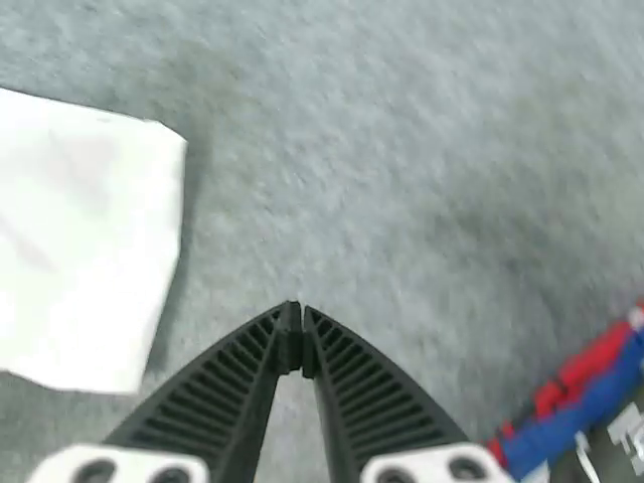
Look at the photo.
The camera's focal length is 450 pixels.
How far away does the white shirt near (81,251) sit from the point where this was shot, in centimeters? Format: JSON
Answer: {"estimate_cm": 24.8}
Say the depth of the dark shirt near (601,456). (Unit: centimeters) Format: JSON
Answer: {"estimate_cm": 22.2}
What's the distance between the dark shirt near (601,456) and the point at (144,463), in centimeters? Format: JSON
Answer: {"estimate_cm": 23.2}
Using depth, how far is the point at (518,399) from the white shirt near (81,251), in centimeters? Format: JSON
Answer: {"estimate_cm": 26.7}
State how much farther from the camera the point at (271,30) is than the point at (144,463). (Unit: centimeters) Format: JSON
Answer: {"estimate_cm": 19.8}
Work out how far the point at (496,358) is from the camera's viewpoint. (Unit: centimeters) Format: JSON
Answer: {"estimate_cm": 27.5}
